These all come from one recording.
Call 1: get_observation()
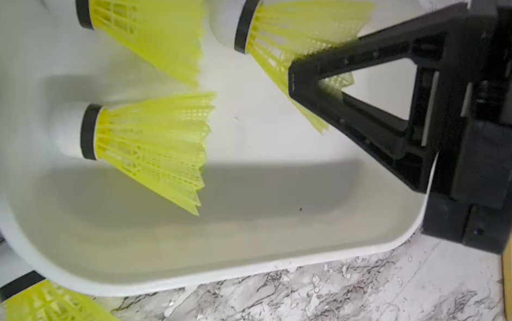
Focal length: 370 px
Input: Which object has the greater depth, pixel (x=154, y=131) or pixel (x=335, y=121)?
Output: pixel (x=154, y=131)
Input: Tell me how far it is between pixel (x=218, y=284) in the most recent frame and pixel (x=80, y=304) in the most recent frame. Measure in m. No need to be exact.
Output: 0.09m
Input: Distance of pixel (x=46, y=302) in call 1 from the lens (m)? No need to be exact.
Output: 0.18m
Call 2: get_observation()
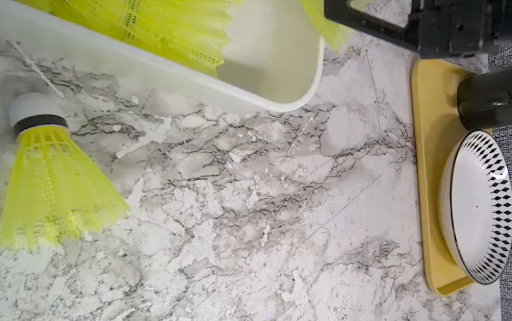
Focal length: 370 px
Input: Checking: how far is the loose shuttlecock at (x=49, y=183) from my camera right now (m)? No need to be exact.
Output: 0.20m
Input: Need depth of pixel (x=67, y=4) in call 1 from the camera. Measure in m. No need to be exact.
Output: 0.19m
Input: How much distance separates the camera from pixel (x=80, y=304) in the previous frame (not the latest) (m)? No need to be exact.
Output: 0.18m
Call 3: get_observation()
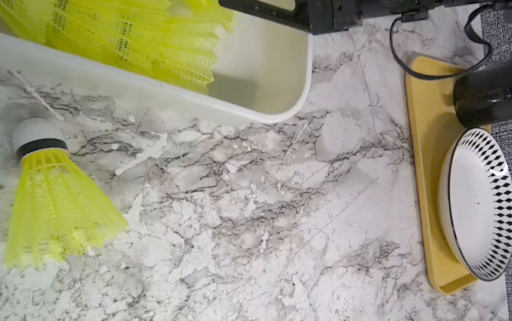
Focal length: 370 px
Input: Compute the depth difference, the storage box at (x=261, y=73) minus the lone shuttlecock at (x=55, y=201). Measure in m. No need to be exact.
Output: 0.13m
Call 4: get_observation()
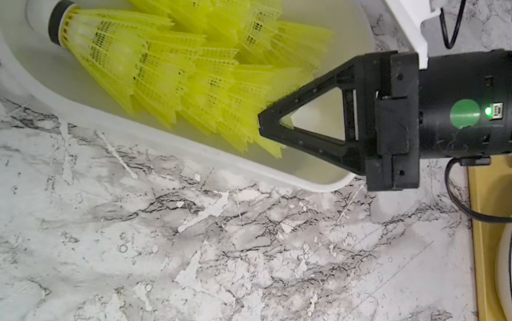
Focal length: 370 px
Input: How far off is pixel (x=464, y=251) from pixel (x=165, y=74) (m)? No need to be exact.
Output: 0.40m
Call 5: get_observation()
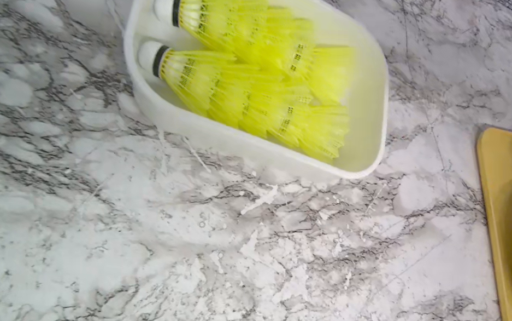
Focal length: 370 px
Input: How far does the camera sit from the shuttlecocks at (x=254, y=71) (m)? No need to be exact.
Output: 0.34m
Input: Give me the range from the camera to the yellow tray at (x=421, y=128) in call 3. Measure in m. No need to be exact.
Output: 0.49m
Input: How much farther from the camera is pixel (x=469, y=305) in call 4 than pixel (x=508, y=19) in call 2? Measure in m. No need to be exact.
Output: 0.26m
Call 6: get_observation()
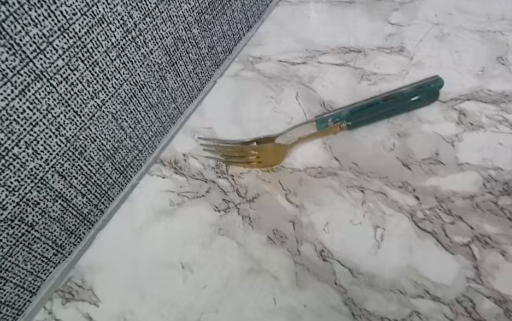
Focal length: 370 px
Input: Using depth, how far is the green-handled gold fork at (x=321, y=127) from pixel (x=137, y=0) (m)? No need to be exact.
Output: 0.22m
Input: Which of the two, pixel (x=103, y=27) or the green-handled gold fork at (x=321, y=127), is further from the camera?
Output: pixel (x=103, y=27)
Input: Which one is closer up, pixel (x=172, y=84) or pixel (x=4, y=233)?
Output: pixel (x=4, y=233)
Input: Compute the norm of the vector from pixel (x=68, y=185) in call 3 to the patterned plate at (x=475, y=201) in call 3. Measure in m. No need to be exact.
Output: 0.54m
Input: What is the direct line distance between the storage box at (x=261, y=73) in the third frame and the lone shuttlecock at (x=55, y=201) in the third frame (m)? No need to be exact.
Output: 0.20m
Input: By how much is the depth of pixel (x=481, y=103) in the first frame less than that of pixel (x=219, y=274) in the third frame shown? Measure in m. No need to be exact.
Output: 0.20m
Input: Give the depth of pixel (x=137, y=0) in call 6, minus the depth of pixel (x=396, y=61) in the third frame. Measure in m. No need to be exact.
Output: -0.11m
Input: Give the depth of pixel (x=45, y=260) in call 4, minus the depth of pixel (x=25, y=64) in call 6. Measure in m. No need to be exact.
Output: -0.08m
